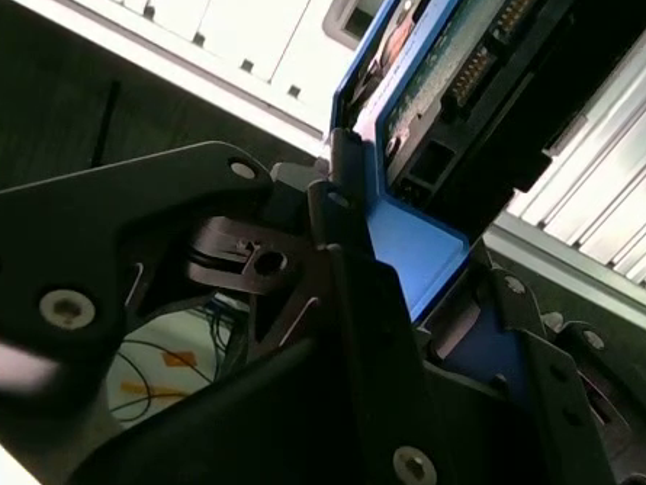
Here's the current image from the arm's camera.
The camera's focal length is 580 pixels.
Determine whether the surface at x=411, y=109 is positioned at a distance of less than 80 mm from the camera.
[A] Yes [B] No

B

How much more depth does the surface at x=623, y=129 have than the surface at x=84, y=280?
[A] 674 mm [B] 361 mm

B

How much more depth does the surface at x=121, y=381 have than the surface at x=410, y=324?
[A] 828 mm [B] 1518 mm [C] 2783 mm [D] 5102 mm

B

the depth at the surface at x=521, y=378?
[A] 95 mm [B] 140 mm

A

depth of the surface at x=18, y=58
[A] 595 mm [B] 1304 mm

B

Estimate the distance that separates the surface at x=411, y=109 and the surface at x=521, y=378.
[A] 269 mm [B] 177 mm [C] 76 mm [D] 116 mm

C

